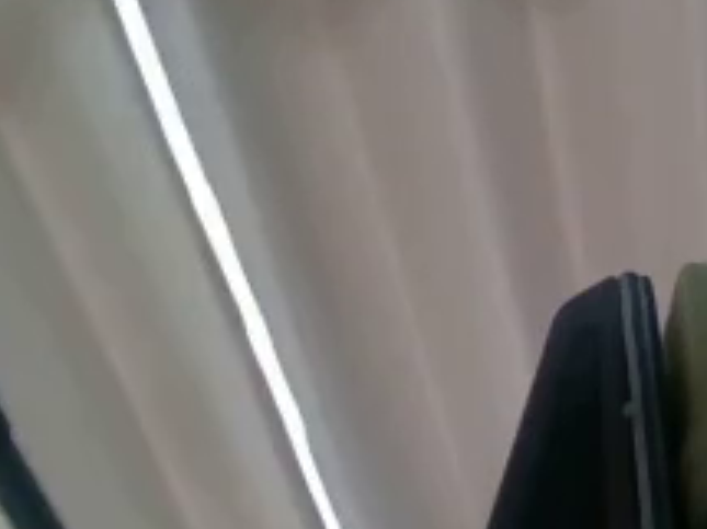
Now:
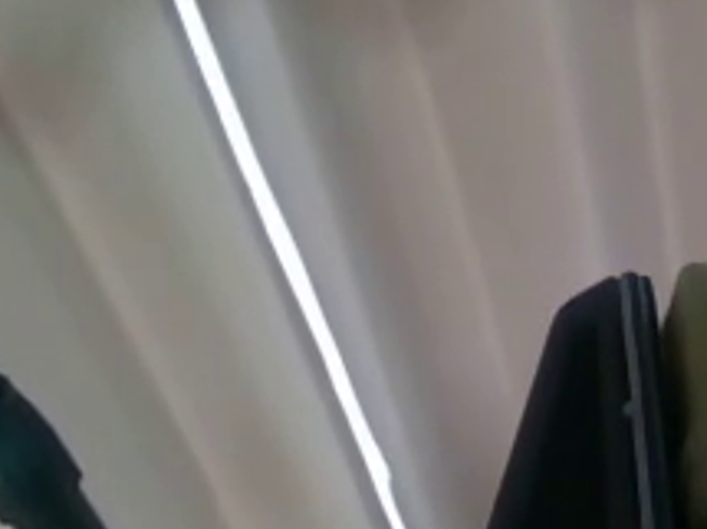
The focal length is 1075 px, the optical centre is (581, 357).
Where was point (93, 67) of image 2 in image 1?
[45, 52]
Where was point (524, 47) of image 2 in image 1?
[423, 54]
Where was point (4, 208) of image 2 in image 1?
out of view
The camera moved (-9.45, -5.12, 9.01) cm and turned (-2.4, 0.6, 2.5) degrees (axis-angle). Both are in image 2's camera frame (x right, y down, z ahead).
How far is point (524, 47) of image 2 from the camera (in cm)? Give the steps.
In image 1: (423, 54)
Lens distortion: small
With the camera's turn undone = (423, 54) rotated by (2.4, -0.6, -2.5) degrees = (395, 12)
Shift in x = 395 - 524 = -129 px
Pixels from centre = 395 - 581 = -186 px
Depth = (focal length × move right - pixels from centre × move ahead) / shift = (1075 × (-9.45) - (-186) × 9.01) / (-129) = (-10158.75 - (-1675.86)) / (-129) = -8482.89 / (-129) = 65.8 cm
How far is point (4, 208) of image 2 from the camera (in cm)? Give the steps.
In image 1: out of view, so can't triangulate
Estimated depth ≈ 64.6 cm
